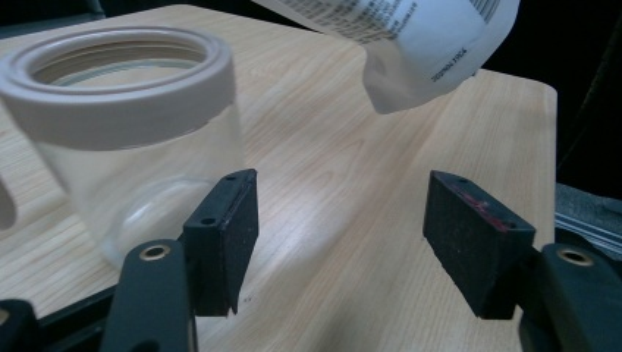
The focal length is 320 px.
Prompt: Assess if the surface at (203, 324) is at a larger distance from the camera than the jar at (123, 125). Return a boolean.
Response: true

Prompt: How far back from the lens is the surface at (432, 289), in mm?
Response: About 152mm.

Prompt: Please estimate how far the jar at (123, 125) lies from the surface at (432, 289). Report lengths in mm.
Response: Close to 145mm.

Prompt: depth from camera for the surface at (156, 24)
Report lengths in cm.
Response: I'd say 46.7cm.

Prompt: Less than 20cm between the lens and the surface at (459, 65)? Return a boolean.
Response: true

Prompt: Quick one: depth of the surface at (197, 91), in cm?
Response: It's roughly 10.5cm from the lens.

